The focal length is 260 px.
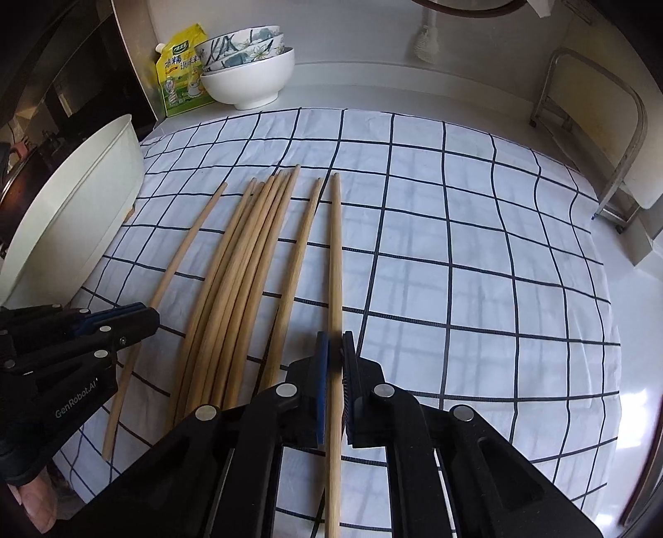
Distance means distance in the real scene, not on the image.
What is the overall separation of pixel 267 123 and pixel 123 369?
0.256m

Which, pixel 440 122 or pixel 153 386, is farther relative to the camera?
pixel 440 122

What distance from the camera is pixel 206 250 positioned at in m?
0.163

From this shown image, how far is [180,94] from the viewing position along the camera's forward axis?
0.307m

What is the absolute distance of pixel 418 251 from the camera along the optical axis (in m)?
0.152

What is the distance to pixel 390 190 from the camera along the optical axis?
0.178 metres

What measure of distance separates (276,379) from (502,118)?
0.428m

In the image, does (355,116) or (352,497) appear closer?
(352,497)

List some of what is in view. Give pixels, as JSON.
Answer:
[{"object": "metal rack", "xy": [640, 131]}, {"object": "white tub", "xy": [75, 224]}]

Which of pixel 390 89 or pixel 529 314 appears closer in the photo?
pixel 529 314

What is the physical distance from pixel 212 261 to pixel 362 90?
1.068 ft

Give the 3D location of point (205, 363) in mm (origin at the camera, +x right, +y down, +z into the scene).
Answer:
(-67, 43, 117)

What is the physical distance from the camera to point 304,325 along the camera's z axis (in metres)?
0.134

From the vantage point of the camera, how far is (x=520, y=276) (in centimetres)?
13.7

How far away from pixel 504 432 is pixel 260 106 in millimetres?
426

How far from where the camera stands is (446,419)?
0.209ft

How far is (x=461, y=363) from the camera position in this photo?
11.8 cm

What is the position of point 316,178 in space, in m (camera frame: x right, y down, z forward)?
(-0.013, -0.082, 0.190)
